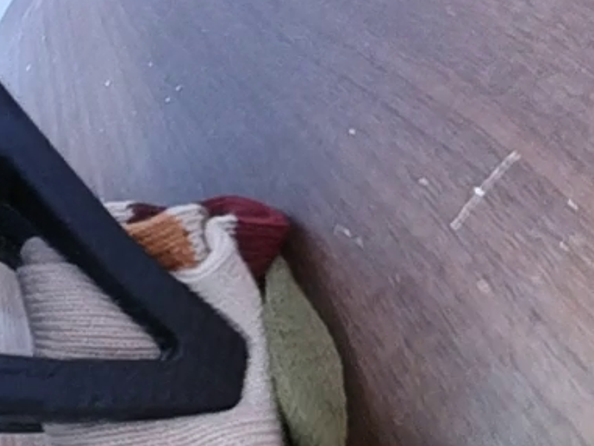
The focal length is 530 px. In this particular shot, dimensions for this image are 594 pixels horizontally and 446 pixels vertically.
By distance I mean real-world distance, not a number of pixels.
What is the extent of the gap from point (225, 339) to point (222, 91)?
7.7 cm

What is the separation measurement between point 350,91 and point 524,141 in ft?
0.139

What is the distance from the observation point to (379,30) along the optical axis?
113 millimetres

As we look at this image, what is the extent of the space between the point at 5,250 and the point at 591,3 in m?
0.131

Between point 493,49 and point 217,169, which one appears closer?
point 493,49

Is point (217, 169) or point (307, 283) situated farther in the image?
point (217, 169)

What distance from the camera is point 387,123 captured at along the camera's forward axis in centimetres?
10.5

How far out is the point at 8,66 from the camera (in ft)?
1.052

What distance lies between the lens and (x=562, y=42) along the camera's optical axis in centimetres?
8.4

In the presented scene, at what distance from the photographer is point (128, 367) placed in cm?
8.3

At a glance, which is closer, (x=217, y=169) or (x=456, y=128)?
(x=456, y=128)

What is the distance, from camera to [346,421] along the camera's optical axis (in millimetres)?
92

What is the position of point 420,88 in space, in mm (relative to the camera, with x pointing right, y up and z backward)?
(25, 27, -102)

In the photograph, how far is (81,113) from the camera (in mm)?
204

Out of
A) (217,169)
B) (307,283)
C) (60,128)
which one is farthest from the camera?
(60,128)

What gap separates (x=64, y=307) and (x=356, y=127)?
6.8 cm

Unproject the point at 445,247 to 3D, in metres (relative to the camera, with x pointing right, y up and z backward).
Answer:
(0.026, -0.004, -0.091)

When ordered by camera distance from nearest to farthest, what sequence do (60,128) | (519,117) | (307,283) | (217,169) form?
(519,117) < (307,283) < (217,169) < (60,128)

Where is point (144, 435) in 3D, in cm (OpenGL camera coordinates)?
(-2.6, -3.7, -8.3)

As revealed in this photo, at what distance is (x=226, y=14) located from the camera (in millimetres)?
153

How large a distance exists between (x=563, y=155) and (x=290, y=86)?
6.9 centimetres

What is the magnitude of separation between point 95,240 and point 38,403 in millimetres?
30

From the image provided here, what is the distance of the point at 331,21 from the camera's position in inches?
4.85
